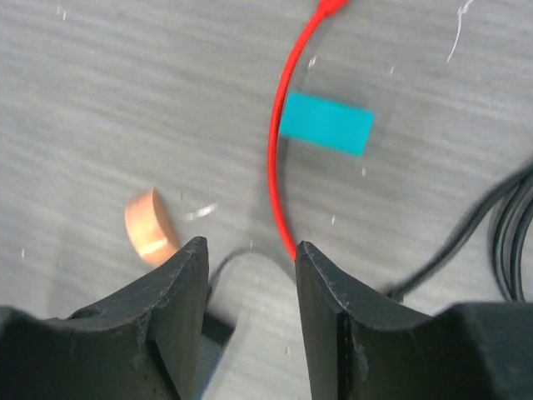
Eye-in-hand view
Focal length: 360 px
Input: Would you say the teal block at [322, 121] is less than 4 centimeters from the gripper's fingertips?
Output: no
Input: how much to nudge the hand left or right for the wooden block at [148, 225]
Answer in cm.
Output: 7.1 centimeters to the left
Input: What forward advance puts the fingertips level with the wooden block at [148, 225]? Answer in cm.
Output: 6.3 centimeters
